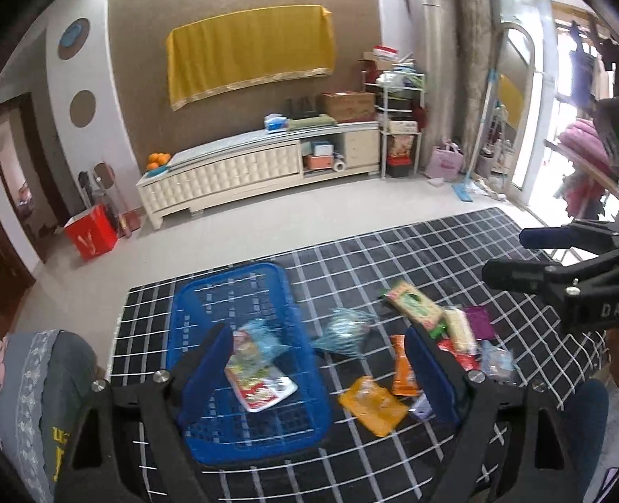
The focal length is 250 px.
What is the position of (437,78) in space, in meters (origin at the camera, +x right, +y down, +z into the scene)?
(0.915, -1.272, 1.285)

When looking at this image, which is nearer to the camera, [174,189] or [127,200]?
[174,189]

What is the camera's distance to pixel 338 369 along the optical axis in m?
0.35

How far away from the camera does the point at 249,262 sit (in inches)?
21.76

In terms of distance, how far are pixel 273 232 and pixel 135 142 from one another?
4.546 ft

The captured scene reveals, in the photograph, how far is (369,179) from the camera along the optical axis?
1.74 m

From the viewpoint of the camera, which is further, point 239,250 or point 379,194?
point 379,194

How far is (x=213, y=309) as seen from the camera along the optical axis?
37.7cm

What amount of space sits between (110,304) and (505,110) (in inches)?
145.32

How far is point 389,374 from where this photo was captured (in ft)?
1.09

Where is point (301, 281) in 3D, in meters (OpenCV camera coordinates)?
(-0.016, 0.061, 0.497)

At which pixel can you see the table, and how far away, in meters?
(434, 249), 0.526 meters

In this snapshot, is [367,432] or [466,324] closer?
[367,432]

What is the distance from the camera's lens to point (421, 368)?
8.6cm

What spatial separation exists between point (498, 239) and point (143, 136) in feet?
7.16

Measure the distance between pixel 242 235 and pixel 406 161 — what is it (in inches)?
50.92

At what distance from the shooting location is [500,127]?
5.637 feet

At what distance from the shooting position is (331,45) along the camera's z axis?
1278 millimetres
